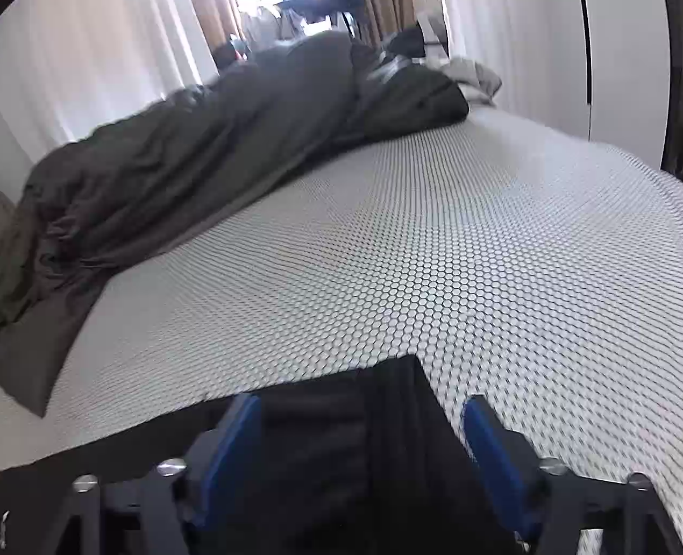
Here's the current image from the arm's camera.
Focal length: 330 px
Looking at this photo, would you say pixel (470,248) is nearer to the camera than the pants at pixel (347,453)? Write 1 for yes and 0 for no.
0
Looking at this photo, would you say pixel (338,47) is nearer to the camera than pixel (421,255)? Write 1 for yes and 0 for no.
0
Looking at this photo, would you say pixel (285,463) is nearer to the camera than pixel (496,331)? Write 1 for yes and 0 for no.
1
